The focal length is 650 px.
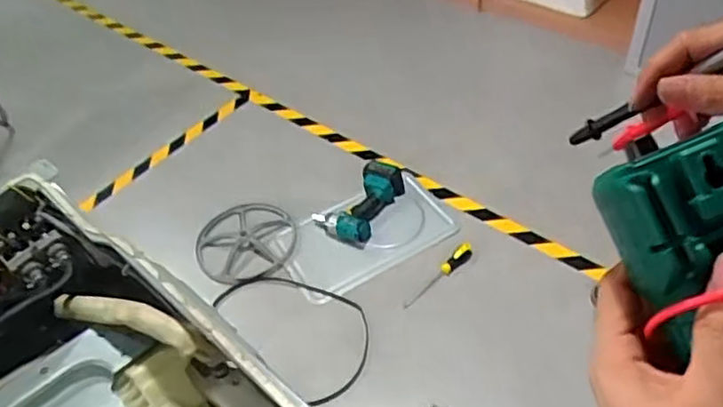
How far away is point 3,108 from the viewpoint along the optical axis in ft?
7.36

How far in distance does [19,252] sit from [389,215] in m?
1.12

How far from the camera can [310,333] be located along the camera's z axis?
5.050 ft

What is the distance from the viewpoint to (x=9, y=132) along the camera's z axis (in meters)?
2.26

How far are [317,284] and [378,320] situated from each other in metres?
0.19

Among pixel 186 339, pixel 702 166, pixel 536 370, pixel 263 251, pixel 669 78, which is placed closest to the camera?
pixel 702 166

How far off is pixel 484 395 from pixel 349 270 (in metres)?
0.46

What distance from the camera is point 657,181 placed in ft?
0.84

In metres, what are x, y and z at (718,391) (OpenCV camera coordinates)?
(0.128, 0.067, 0.233)

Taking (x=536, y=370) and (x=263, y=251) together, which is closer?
(x=536, y=370)

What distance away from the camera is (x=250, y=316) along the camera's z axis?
61.93 inches

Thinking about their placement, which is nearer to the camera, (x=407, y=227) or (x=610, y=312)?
(x=610, y=312)

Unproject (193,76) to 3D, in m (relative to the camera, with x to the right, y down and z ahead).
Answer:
(-0.599, -0.450, 2.319)

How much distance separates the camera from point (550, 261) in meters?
1.63

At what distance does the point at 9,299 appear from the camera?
2.206 ft

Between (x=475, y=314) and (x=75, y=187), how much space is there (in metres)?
1.50

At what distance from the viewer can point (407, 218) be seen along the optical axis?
174.4cm

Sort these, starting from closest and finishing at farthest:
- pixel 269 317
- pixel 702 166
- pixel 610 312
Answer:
1. pixel 702 166
2. pixel 610 312
3. pixel 269 317

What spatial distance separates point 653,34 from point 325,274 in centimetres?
118.0

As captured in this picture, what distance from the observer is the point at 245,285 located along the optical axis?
166.6cm

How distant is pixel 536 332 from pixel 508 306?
0.308 ft

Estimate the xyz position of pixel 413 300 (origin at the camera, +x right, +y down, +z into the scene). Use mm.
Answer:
(125, 235, 1573)
